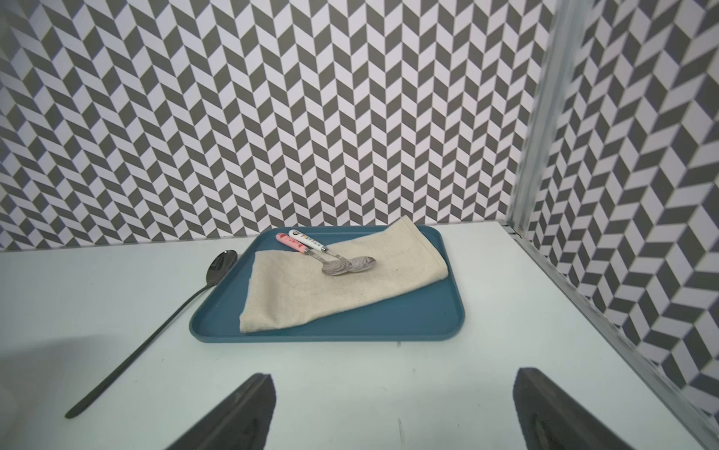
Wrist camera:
### Is the black spoon at <225, 258> sitting left or right of the fingertips?
Left.

### Does the blue tray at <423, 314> lie closer than 0.39 m to the tips of the claw? (yes/no)
Yes.

### Along the line the hand is pointing, how far ahead of the fingertips does the black spoon at <225, 258> lie? Measure in m.
~0.243 m.

### Say whether the arm needs to shift left or right to align with the silver spoon at <360, 263>.
Left.

